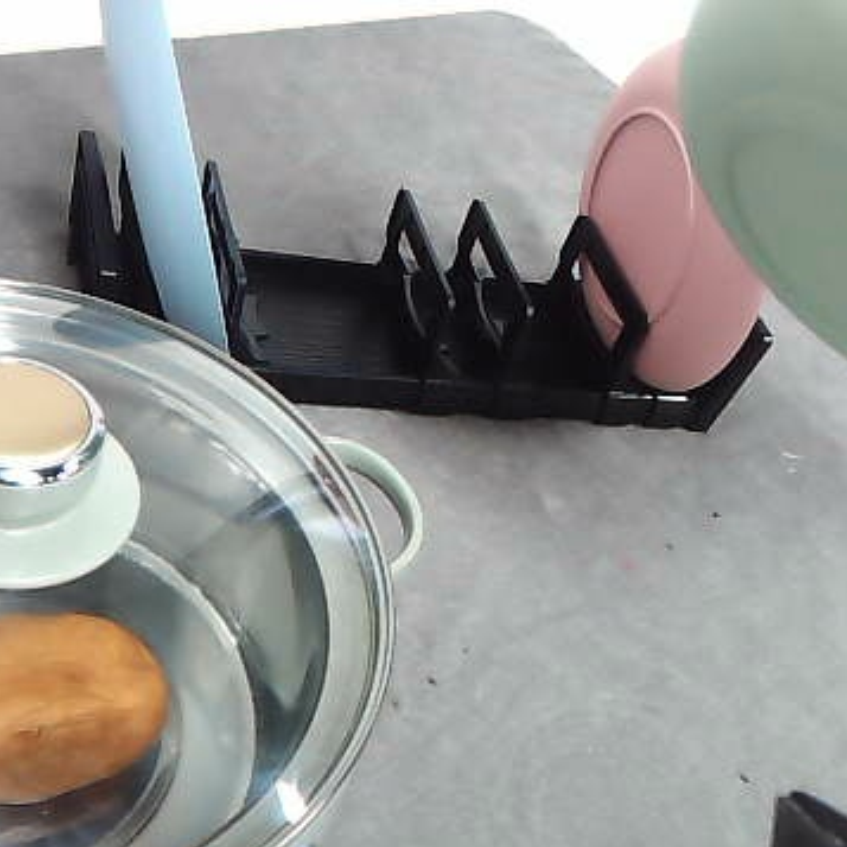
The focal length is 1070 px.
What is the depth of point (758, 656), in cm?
60.5
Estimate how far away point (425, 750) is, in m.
0.50
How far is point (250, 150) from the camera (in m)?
0.77
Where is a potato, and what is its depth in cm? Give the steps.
Position in the image: (20, 710)
Edge pixels: (14, 615), (14, 803)
Size in pixels = 803 - 615 = 188 px
True size: about 6.1 cm
Depth = focal length * true size / size in pixels = 1070 * 6.1 / 188 = 34.7 cm
